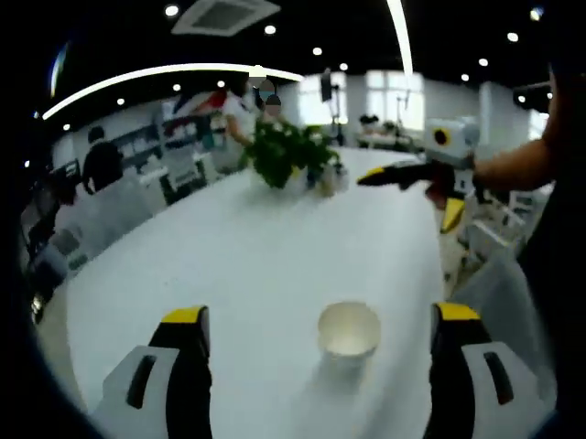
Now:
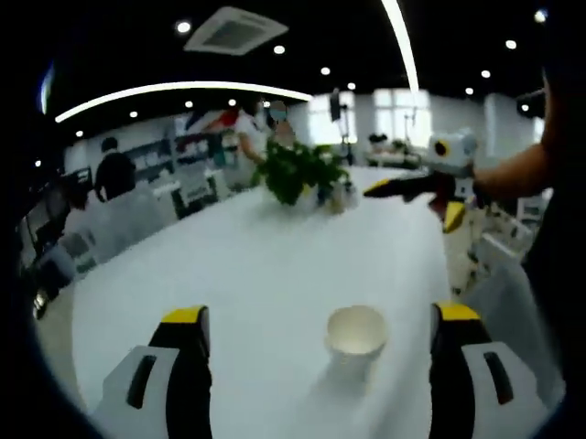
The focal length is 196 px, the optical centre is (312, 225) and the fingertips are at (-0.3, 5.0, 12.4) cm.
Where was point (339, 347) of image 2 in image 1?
[331, 348]
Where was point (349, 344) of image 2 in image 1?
[342, 344]
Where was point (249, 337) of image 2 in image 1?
[241, 333]
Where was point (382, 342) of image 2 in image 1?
[376, 343]
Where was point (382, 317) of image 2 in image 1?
[375, 315]
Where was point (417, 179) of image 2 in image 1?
[413, 167]
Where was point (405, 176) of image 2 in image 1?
[400, 163]
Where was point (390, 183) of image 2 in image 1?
[386, 171]
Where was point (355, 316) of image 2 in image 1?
[348, 314]
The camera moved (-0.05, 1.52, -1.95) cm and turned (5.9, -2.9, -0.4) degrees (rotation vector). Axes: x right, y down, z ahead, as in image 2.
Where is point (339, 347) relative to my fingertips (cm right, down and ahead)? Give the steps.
Same point in image 1: (331, 348)
Lens distortion: significant, but it mostly cancels in the depth
With the camera's turn undone = (331, 348) rotated by (-5.9, 2.9, 0.4) degrees = (342, 379)
Parallax in y = 379 - 347 = 32 px
Pixels from centre = 379 - 225 = 154 px
Depth = (focal length * move down - pixels from centre * move ahead) / parallax = (196 * 1.52 - 154 * (-1.95)) / 32 = (297.92 - (-300.3)) / 32 = 598.22 / 32 = 18.7 cm
Right of the camera ≈ 3.0 cm
Down from the camera ≈ 13.9 cm
Offset = (right, down, depth) - fingertips = (3.0, 13.9, 18.7) - (-0.3, 5.0, 12.4) = (3.3, 8.9, 6.3) cm
Would closing now pinch that exact spot? no
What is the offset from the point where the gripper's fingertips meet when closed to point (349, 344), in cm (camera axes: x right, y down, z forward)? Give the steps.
Same point in image 1: (342, 344)
Lens distortion: significant, but it mostly cancels in the depth
With the camera's turn undone = (342, 344) rotated by (-5.9, 2.9, 0.4) degrees = (354, 375)
Parallax in y = 375 - 344 = 31 px
Pixels from centre = 375 - 225 = 150 px
Depth = (focal length * move down - pixels from centre * move ahead) / parallax = (196 * 1.52 - 150 * (-1.95)) / 31 = (297.92 - (-292.5)) / 31 = 590.42 / 31 = 19.0 cm
Right of the camera ≈ 4.2 cm
Down from the camera ≈ 13.6 cm
Offset = (right, down, depth) - fingertips = (4.2, 13.6, 19.0) - (-0.3, 5.0, 12.4) = (4.5, 8.6, 6.6) cm
Would closing now pinch that exact spot? no
